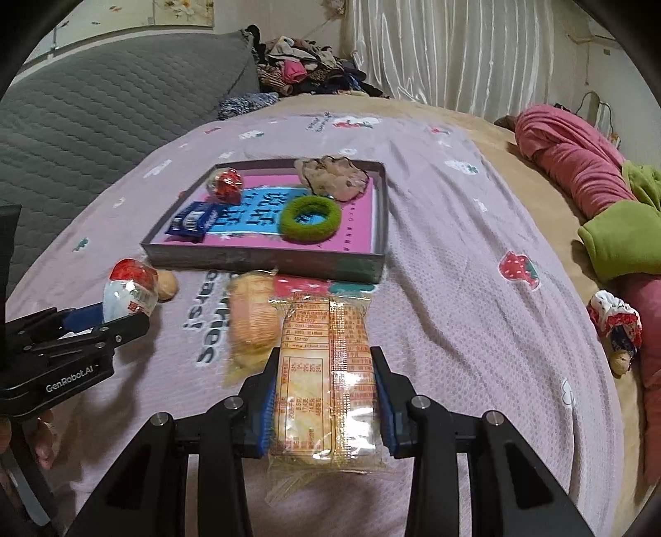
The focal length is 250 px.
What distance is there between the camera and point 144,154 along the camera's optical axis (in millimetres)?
633

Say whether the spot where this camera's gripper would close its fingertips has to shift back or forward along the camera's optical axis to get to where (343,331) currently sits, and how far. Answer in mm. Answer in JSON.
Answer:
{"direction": "back", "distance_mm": 19}

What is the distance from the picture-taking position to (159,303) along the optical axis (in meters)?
0.236

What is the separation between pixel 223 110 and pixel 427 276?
1286 mm

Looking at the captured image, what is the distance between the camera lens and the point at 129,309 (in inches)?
6.00

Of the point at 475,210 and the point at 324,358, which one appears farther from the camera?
the point at 475,210

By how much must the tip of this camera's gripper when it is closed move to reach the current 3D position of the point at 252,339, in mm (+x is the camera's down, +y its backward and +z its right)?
(-1, -40, -54)

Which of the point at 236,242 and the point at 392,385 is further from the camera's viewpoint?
the point at 236,242

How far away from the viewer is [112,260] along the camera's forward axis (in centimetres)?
27.8

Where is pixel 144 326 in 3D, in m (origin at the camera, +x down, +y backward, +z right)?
(0.030, -0.160, -0.144)

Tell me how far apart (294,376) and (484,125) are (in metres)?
1.433

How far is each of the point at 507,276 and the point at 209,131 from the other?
0.898 metres

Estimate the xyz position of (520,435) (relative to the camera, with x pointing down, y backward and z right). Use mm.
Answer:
(45, -51, 59)

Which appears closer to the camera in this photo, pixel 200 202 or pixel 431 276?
pixel 431 276

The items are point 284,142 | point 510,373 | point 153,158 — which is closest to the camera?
point 510,373

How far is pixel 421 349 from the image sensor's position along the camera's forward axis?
0.189 meters

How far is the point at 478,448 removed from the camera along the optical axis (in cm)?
5.8

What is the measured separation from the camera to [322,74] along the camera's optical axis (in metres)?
1.306

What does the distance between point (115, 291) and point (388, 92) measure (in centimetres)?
248.5

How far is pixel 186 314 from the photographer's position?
22.4 cm

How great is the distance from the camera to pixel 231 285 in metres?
0.215

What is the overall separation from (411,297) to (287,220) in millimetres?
164

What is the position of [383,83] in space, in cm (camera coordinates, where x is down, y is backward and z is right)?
(-184.9, -168.4, 49.9)

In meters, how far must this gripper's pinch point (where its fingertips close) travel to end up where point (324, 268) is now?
0.129

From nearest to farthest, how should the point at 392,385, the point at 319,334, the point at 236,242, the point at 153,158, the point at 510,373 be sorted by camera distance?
the point at 392,385
the point at 319,334
the point at 510,373
the point at 236,242
the point at 153,158

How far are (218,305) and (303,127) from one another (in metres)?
0.591

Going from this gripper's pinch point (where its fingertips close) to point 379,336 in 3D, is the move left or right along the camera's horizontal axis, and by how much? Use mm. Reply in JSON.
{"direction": "right", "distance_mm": 41}
